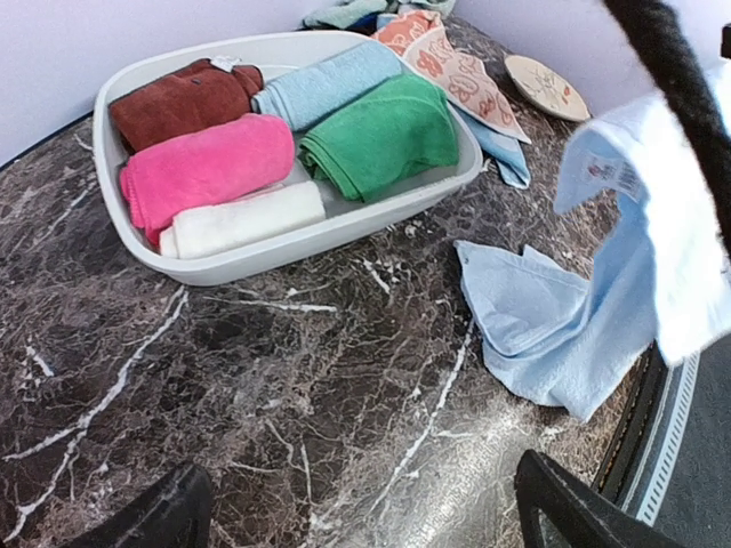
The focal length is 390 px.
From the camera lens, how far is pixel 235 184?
1.056 ft

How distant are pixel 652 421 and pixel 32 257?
2.345 feet

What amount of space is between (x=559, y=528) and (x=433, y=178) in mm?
380

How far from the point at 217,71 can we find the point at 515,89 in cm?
54.0

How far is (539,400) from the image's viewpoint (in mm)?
339

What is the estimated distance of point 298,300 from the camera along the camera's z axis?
0.340 meters

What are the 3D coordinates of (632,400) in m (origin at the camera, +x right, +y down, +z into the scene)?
(0.334, 0.151, 0.376)

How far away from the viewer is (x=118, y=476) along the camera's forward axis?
23.4 centimetres

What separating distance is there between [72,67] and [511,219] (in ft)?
1.875

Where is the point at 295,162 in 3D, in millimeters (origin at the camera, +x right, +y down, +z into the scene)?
(-65, -121, 407)

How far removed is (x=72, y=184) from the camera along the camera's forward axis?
0.333 meters

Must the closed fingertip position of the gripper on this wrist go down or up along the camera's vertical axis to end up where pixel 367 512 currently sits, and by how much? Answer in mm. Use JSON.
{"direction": "down", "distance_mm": 131}

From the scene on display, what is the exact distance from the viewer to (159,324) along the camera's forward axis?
0.299 metres

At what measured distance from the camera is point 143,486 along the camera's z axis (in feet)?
0.774

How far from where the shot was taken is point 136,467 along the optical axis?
24.2 centimetres

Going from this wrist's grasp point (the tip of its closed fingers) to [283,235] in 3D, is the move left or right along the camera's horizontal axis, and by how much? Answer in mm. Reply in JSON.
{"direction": "left", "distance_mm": 54}

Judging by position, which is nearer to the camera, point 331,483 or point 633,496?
point 331,483

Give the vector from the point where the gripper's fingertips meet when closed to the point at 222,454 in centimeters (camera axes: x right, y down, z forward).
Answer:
(-10.4, 8.2, 17.2)

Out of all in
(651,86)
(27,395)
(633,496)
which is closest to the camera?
(27,395)

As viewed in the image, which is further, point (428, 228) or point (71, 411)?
point (428, 228)

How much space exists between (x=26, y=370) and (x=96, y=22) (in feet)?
1.250

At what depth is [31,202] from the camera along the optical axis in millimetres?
311

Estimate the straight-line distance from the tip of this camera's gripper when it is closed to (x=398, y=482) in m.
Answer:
0.226

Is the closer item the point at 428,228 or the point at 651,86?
the point at 428,228

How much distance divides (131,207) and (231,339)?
13.6cm

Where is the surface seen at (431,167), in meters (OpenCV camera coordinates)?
(0.080, -0.115, 0.404)

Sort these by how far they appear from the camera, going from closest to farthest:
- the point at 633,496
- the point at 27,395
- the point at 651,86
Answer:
the point at 27,395, the point at 633,496, the point at 651,86
